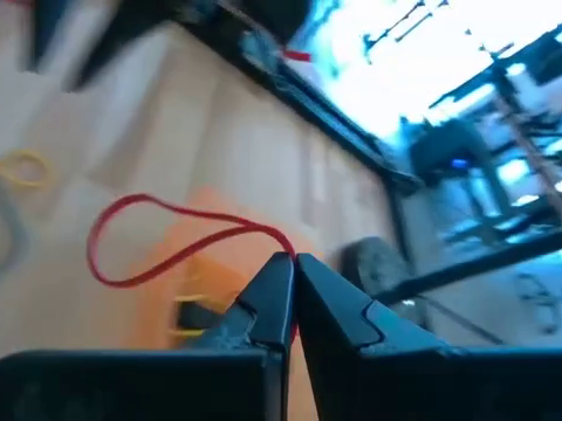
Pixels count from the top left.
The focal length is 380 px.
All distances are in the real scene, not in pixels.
Calculate the distance from the point at column 530, row 282 to the point at column 392, row 271.

451.6 centimetres

Which of these two is further from the camera: the point at column 509, row 118, the point at column 177, row 326?

the point at column 509, row 118

I want to know how far the point at column 457, row 95 is from the point at column 13, row 56.

392.8 centimetres

